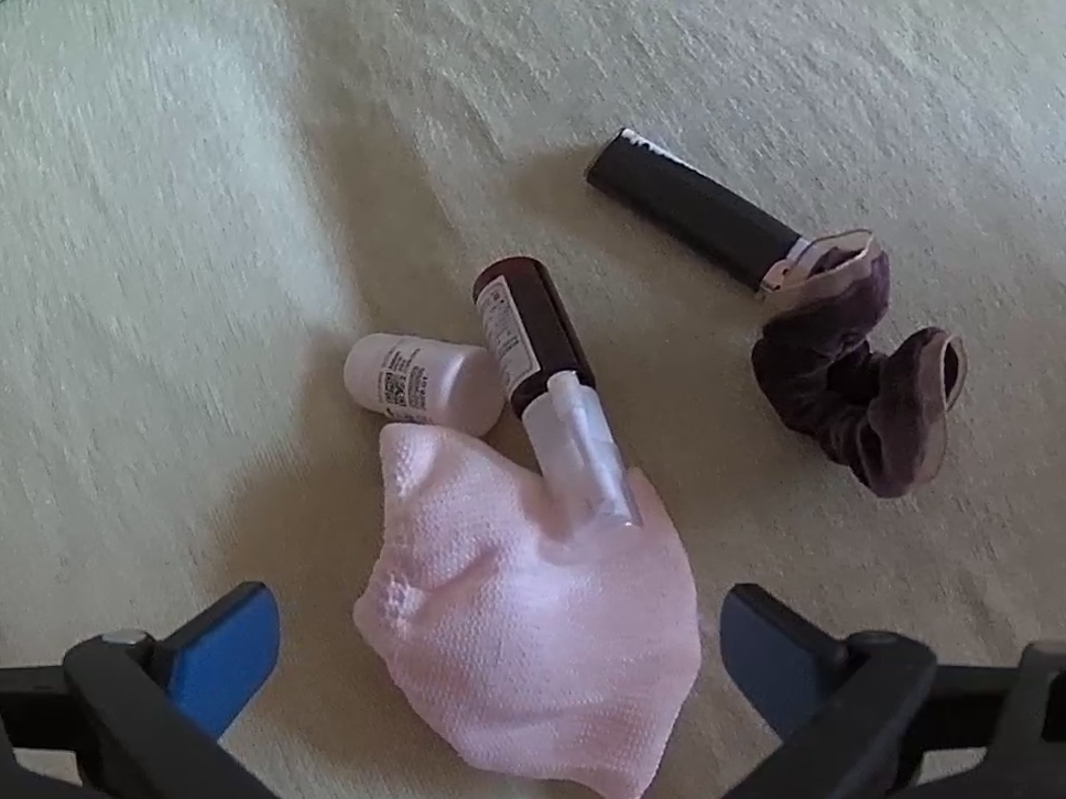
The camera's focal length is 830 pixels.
the spray bottle near (541, 357) width estimate - 0.021 m
nearer of the black tube and the pink knitted sock - The pink knitted sock
estimated 3D distance, the dark purple scrunchie near (866, 384) to the small white bottle near (424, 384) - 0.120 m
